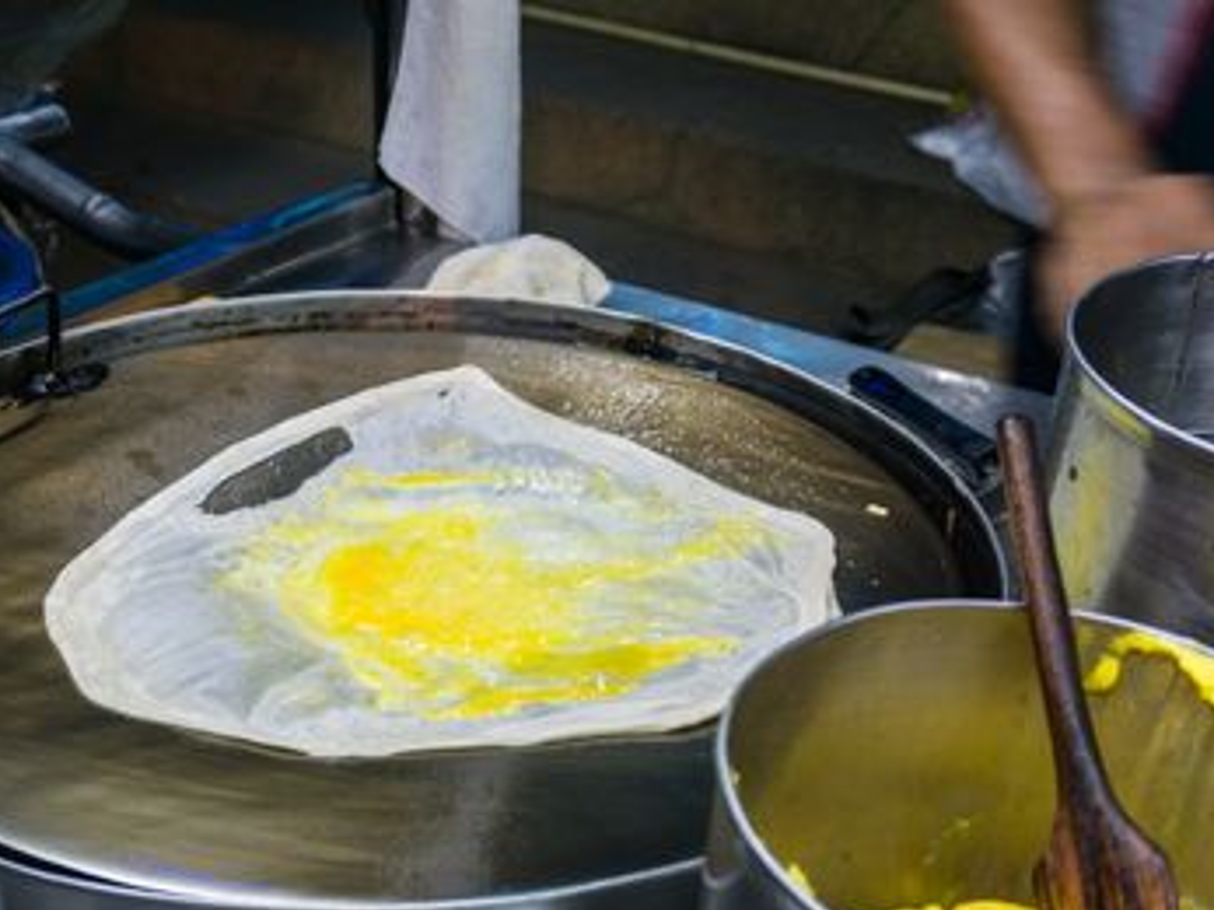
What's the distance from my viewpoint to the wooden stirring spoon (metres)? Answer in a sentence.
The wooden stirring spoon sits about 0.97 metres away.
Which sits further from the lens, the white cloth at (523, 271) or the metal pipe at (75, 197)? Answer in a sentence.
The metal pipe is the more distant one.
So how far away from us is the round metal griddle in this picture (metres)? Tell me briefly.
Close to 1.09 metres.
